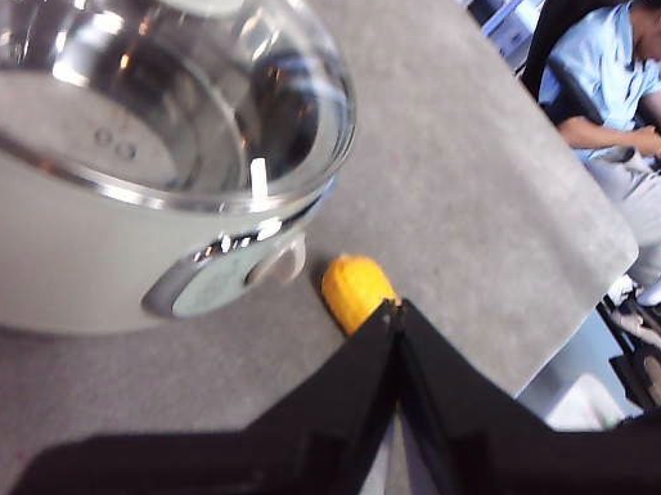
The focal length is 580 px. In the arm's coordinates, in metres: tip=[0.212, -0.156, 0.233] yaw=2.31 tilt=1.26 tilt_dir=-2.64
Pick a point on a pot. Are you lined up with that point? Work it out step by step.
Pot: at (64, 265)
Spot straight below the gripper: below the image
Gap right in the image: about -0.066 m
Gap up in the image: about 0.075 m
Image right, in the arm's axes = (cos(yaw), sin(yaw)) = (cos(2.31), sin(2.31)) = (-0.674, 0.739)
Image up, in the arm's axes = (-sin(yaw), cos(yaw)) = (-0.739, -0.674)
Move = gap right * image right + gap up * image up = -0.066 * (-0.674, 0.739) + 0.075 * (-0.739, -0.674) = (-0.011, -0.099) m
Target = tip + move = (0.212, -0.156) + (-0.011, -0.099) = (0.201, -0.255) m
Length of the move = sqrt((-0.011)^2 + (-0.099)^2) = 0.100 m
Lined up (within 0.02 m)? 0.100 >= 0.02, so no
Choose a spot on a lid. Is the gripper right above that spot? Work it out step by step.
Lid: at (169, 85)
Spot straight below the gripper: below the image
Gap right in the image: about -0.062 m
Gap up in the image: about 0.263 m
Image right, in the arm's axes = (cos(yaw), sin(yaw)) = (cos(2.31), sin(2.31)) = (-0.674, 0.739)
Image up, in the arm's axes = (-sin(yaw), cos(yaw)) = (-0.739, -0.674)
Move = gap right * image right + gap up * image up = -0.062 * (-0.674, 0.739) + 0.263 * (-0.739, -0.674) = (-0.153, -0.223) m
Target = tip + move = (0.212, -0.156) + (-0.153, -0.223) = (0.059, -0.379) m
Length of the move = sqrt((-0.153)^2 + (-0.223)^2) = 0.270 m
Lined up (within 0.02 m)? 0.270 >= 0.02, so no
